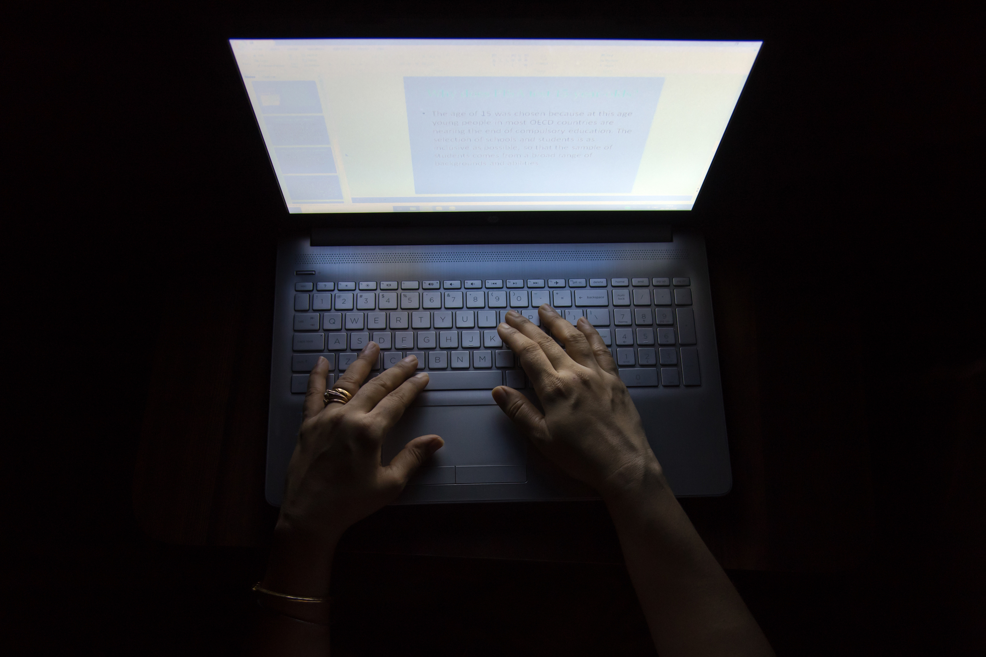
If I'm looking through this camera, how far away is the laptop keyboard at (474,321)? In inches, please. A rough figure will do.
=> ~19 in
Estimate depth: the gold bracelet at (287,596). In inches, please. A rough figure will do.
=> ~17 in
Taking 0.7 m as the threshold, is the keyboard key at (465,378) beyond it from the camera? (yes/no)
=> no
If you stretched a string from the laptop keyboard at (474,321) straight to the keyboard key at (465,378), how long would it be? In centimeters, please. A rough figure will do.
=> ~5 cm
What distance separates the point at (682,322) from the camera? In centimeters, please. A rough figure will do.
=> ~49 cm
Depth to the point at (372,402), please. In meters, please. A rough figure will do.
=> ~0.44 m
